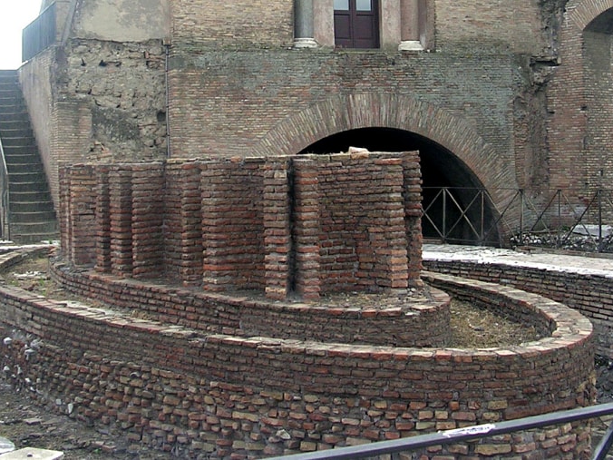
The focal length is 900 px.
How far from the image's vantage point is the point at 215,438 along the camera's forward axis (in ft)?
19.4

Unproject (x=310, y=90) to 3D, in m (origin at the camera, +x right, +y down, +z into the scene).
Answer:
(0.06, -1.99, 12.86)

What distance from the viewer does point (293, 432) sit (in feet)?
18.4

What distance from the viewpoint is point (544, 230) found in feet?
45.4

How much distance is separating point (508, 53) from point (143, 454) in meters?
9.62

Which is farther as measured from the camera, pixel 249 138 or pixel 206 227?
pixel 249 138

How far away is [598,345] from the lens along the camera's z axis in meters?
9.09

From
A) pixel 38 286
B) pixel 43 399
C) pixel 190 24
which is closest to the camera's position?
pixel 43 399

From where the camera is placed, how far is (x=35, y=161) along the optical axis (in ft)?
46.4

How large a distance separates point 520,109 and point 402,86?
2014 mm

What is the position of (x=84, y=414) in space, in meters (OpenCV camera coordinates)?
(-1.66, 1.38, 6.71)

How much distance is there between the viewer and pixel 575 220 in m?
14.1

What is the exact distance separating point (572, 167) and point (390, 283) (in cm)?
891

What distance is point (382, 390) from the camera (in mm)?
5442

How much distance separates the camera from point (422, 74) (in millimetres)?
13273

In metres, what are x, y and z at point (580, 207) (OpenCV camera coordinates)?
(4.33, -0.36, 14.30)

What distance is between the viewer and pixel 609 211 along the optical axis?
1465 centimetres

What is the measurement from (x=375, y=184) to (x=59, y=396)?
9.78 ft

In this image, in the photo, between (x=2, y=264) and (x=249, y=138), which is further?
(x=249, y=138)

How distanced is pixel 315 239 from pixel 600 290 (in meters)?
4.20

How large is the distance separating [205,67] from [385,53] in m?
2.67

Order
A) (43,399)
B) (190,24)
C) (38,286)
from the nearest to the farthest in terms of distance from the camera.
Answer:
(43,399), (38,286), (190,24)
